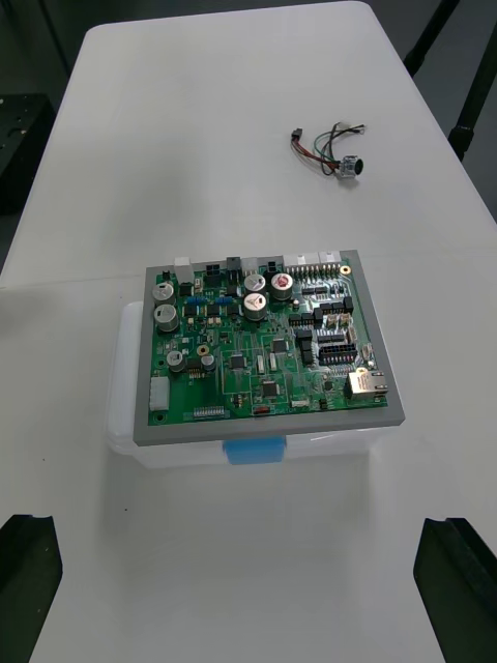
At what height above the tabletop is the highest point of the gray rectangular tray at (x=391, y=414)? 6.0in
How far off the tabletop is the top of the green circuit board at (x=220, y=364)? 6.2in
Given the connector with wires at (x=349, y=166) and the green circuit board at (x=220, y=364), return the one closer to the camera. the green circuit board
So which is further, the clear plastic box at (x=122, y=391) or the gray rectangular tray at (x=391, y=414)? the clear plastic box
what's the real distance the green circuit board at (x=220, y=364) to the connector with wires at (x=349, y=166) 18.4in
